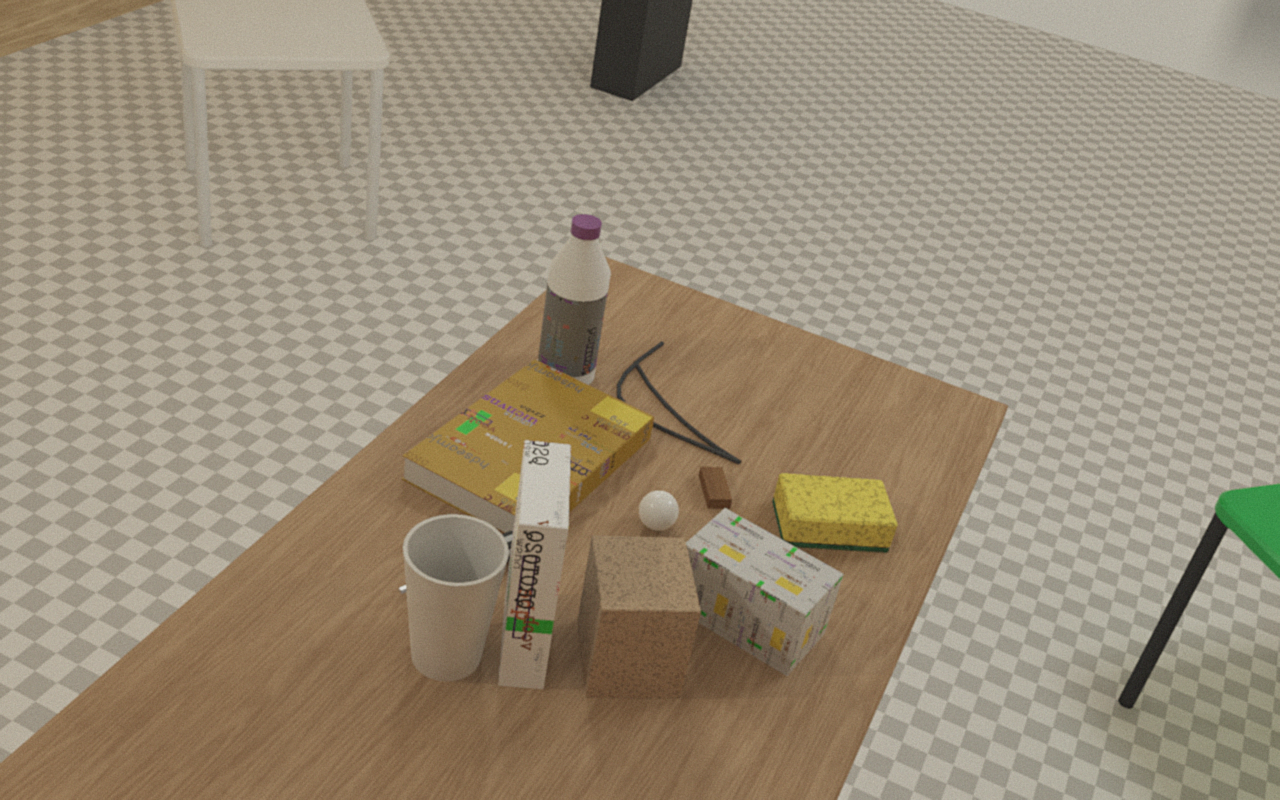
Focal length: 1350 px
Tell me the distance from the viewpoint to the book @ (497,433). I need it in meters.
Around 1.27 m.

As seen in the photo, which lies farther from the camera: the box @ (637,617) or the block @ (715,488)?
The block.

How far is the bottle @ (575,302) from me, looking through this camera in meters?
Around 1.34 m.

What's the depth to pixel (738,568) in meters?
Around 1.11 m.

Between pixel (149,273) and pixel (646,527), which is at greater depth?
Pixel (149,273).

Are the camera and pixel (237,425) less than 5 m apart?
Yes.

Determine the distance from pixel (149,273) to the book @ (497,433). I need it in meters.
Around 1.97 m.

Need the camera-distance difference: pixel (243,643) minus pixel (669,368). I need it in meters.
Around -0.40 m.

